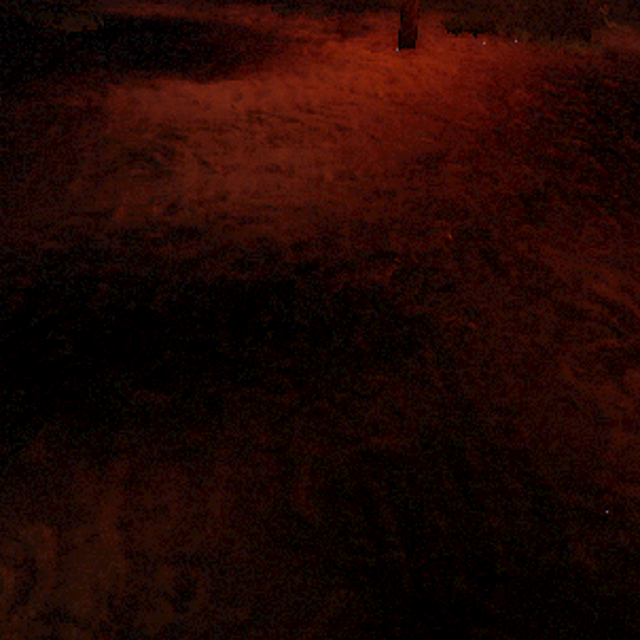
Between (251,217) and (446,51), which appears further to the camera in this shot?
(446,51)

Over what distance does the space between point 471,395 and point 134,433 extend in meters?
1.38

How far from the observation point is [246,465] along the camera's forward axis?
2576mm

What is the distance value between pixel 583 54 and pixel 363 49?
9.70 feet

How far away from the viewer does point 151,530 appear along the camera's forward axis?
7.61 ft

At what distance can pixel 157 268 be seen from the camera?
3701 millimetres

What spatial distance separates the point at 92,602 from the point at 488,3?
10.7 m

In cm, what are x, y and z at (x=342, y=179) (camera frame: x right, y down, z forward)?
(18, -98, 476)

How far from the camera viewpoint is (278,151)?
16.5 ft

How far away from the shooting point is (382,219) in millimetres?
4265

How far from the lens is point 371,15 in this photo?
9.08 m

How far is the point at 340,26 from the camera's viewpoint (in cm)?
842

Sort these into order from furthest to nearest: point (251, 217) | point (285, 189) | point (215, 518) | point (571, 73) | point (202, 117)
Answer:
1. point (571, 73)
2. point (202, 117)
3. point (285, 189)
4. point (251, 217)
5. point (215, 518)

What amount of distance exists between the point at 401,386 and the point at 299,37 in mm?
6004

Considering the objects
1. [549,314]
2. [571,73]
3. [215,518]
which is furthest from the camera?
[571,73]

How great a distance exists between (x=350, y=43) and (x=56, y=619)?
705cm

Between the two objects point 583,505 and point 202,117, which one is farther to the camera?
point 202,117

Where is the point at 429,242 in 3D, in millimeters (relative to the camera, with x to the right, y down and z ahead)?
(672, -465, 4043)

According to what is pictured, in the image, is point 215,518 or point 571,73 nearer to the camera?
point 215,518

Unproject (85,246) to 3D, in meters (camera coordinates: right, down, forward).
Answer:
(-1.22, -0.39, 3.83)

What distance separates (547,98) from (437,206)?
10.1 feet

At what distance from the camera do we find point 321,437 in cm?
270

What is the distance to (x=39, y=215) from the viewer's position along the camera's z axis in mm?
4100
